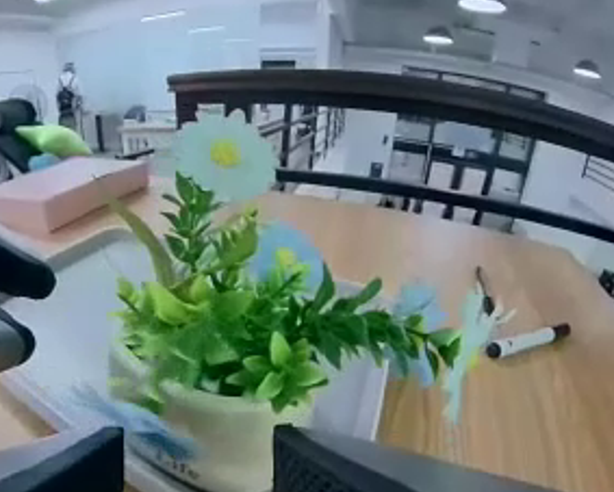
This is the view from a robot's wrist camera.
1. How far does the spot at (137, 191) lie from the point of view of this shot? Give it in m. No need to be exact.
Approximately 0.68 m.
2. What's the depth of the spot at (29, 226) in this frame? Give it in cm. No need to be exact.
Approximately 44 cm.
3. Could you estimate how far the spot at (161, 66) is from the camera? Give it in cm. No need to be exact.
Approximately 460 cm.
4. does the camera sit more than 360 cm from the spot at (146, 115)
Yep.
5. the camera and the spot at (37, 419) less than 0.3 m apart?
Yep.
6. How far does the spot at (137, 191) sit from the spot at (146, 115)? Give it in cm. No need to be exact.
Approximately 526 cm.
